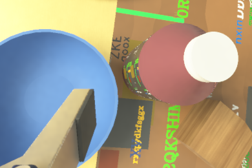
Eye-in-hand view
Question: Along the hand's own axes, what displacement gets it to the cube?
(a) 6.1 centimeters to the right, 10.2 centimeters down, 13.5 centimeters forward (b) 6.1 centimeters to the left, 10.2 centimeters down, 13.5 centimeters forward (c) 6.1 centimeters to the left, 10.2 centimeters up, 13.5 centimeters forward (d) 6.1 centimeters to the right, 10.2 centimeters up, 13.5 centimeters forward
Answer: (a)

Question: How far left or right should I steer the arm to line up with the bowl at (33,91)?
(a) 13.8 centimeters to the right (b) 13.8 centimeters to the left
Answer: (b)

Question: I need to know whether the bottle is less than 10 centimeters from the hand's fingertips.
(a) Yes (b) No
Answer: (a)

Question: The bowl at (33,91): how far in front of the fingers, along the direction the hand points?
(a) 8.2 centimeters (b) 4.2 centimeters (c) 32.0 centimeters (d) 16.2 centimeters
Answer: (d)

